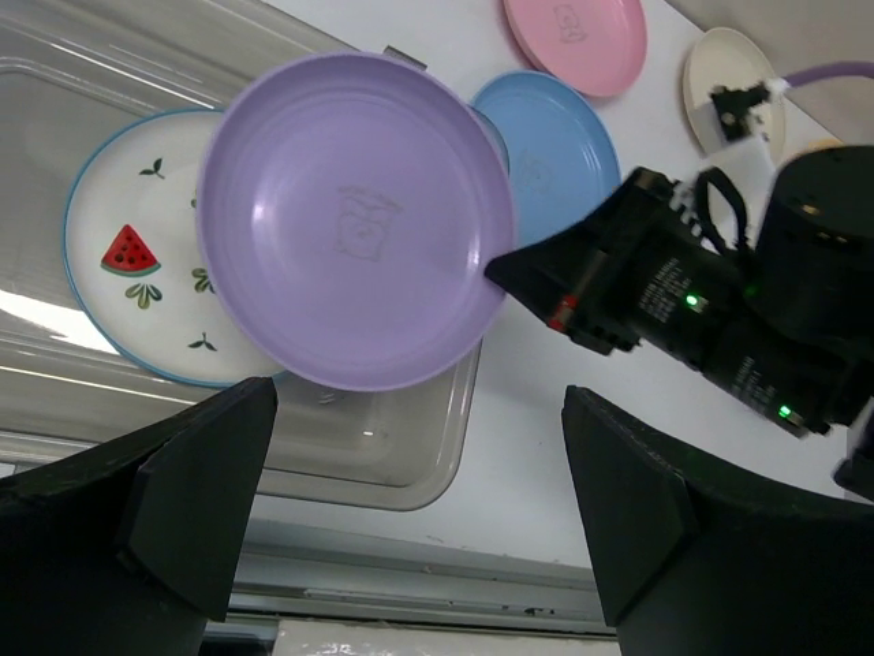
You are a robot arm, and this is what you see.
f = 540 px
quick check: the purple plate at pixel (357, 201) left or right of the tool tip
Left

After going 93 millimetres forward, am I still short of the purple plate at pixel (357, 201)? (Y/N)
Y

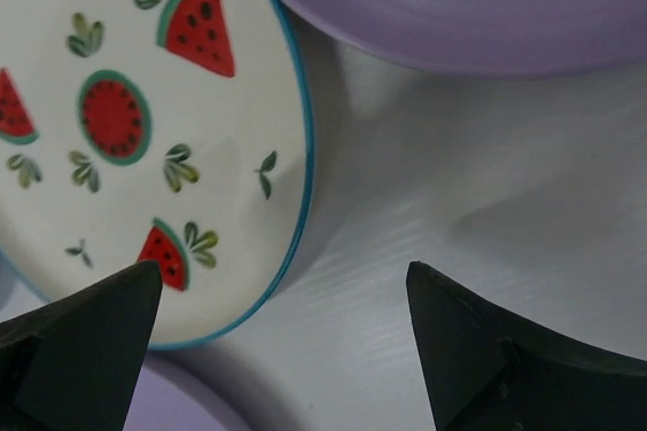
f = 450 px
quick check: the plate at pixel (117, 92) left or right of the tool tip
Left

